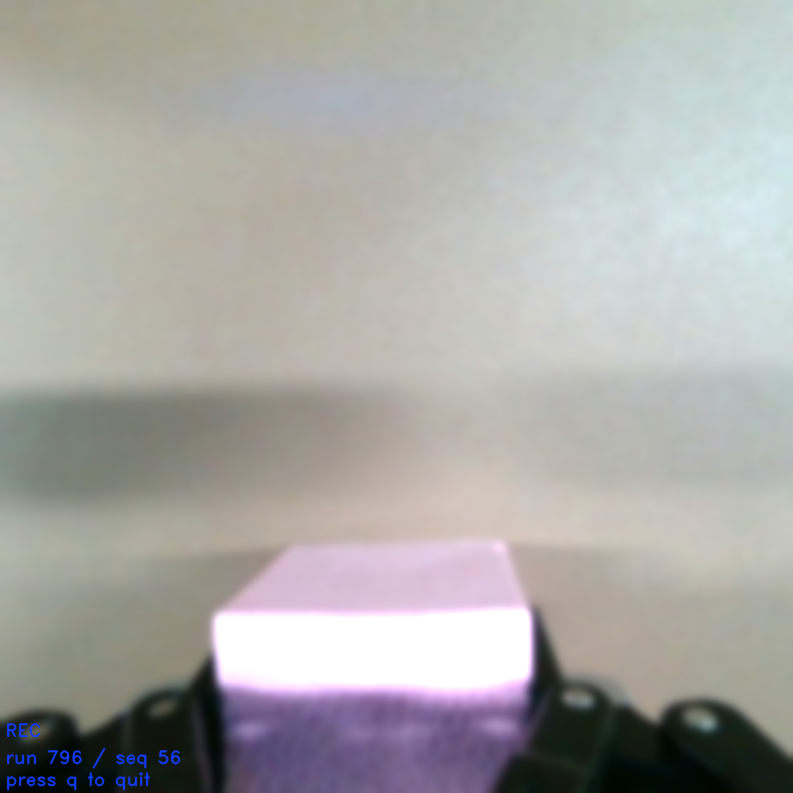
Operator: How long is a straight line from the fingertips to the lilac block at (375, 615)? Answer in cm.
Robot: About 6 cm straight-line.
